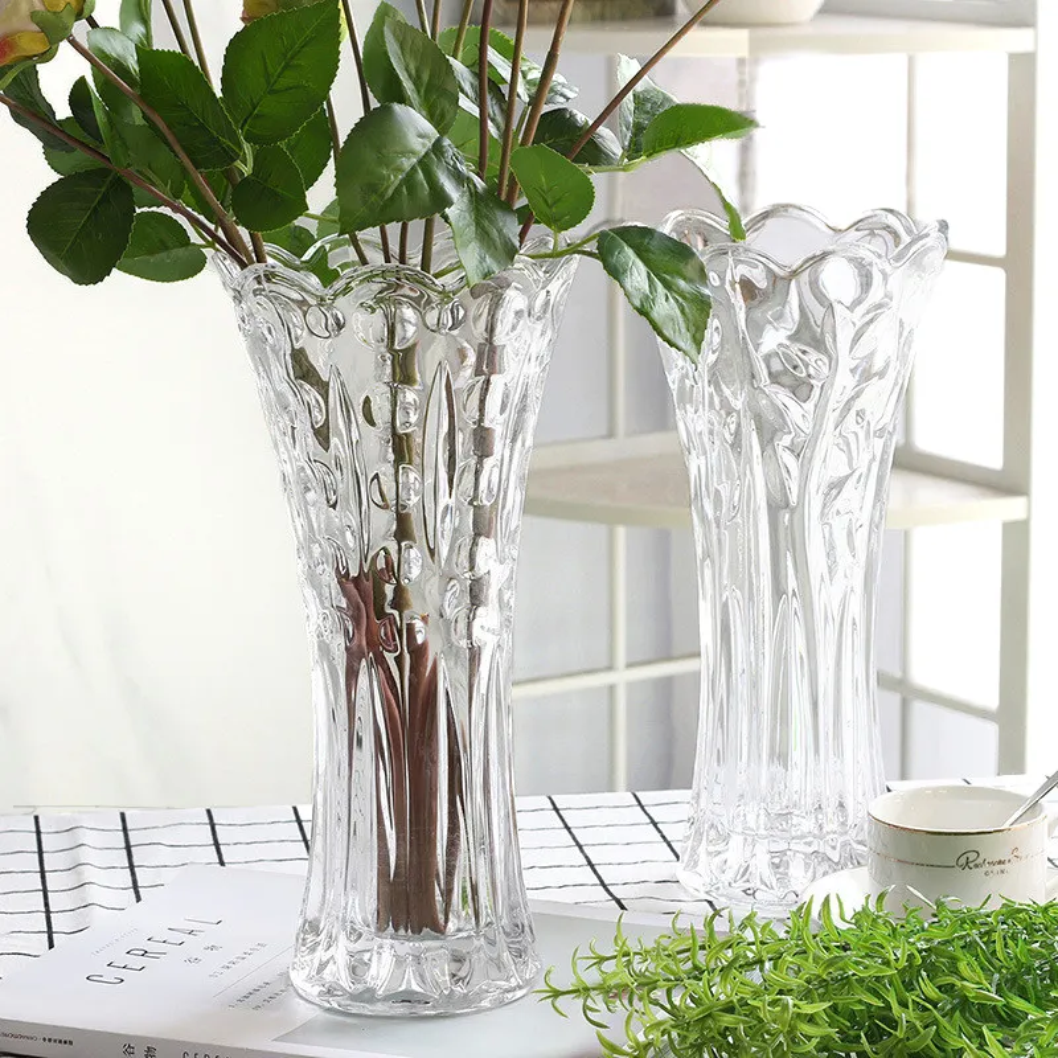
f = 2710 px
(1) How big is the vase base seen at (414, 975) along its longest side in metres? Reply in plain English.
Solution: It's 0.100 meters long.
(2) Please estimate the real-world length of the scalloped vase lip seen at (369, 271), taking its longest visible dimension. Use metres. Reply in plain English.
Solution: Best guess, 0.136 meters.
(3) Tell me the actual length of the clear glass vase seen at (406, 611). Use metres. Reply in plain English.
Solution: I'd guess 0.293 meters.
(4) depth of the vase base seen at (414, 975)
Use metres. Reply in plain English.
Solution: The camera is 1.083 meters from the vase base seen at (414, 975).
